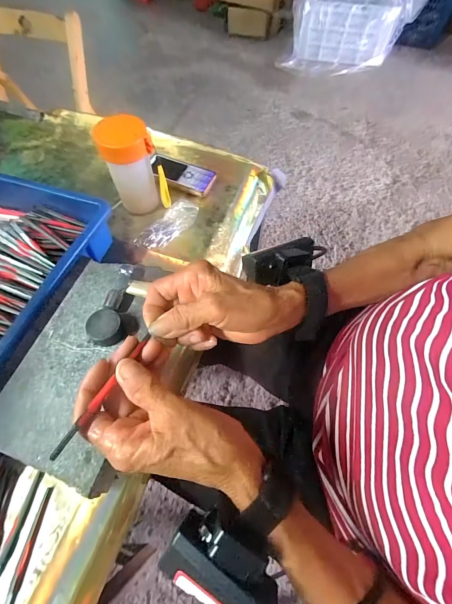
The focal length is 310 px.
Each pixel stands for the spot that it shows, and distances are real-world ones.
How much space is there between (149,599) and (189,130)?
5.596 feet

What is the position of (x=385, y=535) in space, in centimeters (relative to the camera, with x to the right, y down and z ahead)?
(11.6, 16.9, 22.3)

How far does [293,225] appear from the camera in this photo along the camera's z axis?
3.984 feet

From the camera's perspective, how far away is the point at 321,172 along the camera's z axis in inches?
53.47

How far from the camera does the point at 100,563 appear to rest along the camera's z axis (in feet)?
1.05

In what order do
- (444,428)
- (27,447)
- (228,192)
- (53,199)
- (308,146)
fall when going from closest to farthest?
(444,428) < (27,447) < (53,199) < (228,192) < (308,146)

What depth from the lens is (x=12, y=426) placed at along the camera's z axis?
0.30m

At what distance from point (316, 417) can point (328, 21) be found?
6.945 feet

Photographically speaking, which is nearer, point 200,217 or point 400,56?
point 200,217

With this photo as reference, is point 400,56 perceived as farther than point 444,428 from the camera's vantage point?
Yes

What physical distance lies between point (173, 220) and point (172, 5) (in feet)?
8.38

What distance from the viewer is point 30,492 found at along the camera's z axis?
12.69 inches

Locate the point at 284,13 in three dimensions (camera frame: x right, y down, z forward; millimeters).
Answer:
(361, -1769, 1889)

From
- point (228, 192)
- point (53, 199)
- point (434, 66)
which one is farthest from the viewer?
point (434, 66)

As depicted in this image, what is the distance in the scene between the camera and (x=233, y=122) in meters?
1.54

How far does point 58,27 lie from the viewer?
0.87 metres

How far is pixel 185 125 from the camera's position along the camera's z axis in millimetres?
1506

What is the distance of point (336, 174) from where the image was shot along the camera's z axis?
134.9 centimetres

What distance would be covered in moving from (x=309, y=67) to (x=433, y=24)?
2.346ft

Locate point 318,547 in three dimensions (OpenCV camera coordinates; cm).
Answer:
(5.7, 15.2, 19.1)

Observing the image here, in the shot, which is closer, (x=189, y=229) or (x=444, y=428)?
(x=444, y=428)

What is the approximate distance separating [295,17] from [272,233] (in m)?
1.30

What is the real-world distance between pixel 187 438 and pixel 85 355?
20.4 centimetres
